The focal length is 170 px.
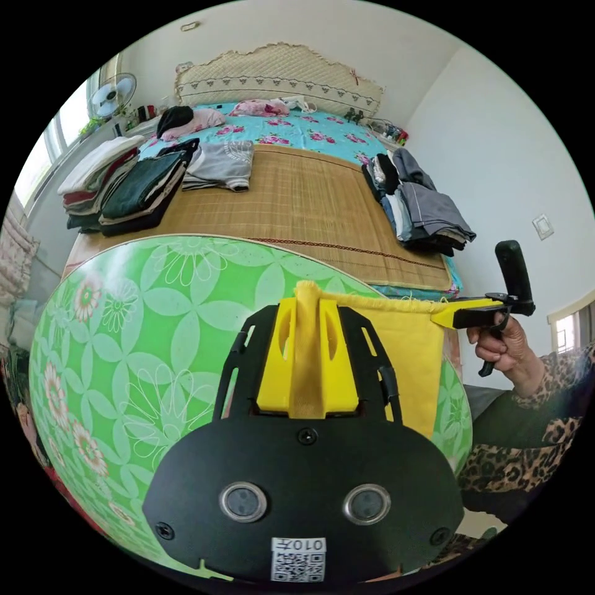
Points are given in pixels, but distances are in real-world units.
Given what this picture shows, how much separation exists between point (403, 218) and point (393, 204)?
99mm

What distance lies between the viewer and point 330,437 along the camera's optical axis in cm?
4.6

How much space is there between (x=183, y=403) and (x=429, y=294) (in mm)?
882

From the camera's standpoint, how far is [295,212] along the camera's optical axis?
60.6cm

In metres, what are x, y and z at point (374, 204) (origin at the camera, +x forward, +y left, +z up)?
(0.734, -0.372, 0.489)

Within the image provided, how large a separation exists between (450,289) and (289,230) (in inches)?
33.71

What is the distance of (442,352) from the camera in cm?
21.0

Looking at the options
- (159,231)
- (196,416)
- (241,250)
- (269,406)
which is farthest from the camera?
(159,231)

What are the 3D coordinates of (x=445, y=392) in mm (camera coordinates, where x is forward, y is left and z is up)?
(193, -227, -138)

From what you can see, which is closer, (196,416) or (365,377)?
(365,377)

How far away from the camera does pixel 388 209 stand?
27.34 inches

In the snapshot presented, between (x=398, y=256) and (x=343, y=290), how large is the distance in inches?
24.28

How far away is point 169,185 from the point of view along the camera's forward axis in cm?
47.7

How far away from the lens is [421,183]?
58.5cm

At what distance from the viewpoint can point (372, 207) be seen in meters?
0.718

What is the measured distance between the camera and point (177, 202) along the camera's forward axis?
0.518 meters

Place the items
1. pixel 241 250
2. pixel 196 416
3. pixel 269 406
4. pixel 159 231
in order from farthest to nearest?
pixel 159 231, pixel 241 250, pixel 196 416, pixel 269 406

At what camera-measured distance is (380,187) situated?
0.704m

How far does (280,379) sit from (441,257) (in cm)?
109.6

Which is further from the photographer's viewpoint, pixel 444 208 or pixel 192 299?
pixel 444 208

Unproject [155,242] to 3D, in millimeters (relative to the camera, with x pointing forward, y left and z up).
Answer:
(170, 184, 79)

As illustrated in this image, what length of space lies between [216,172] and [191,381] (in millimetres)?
771

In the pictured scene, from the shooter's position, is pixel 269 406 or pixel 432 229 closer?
pixel 269 406
